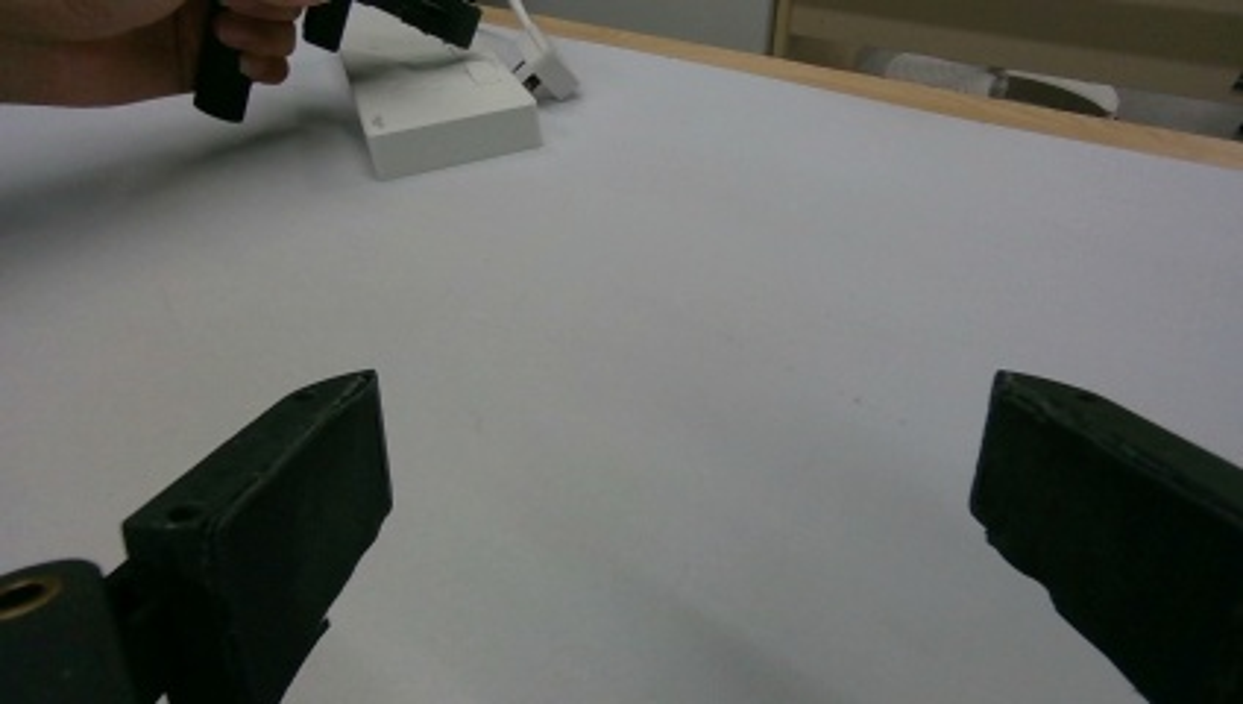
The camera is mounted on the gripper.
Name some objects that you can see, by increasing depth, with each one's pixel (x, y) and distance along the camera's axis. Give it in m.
- white box: [423, 104], 0.327 m
- white USB cable: [540, 68], 0.364 m

